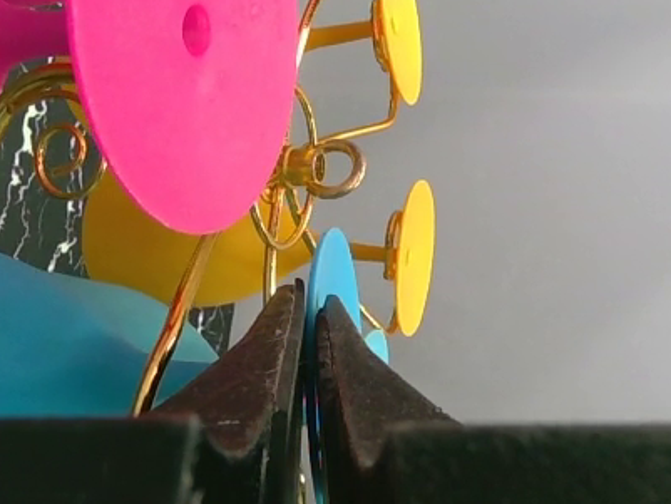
> Give me the depth of the point at 586,355. Measure in centimeters. Reply in plain English.
The camera is 75.4 cm from the point at 586,355.
> Estimate the distance from the camera to the point at 599,51. Measure in centimeters. Reply in plain English.
80.4 cm or so.
> When you look at this photo, can you tell me which of the two, the point at 149,30 or the point at 521,106, is positioned farther away from the camera that took it? Reply in plain English.
The point at 521,106.
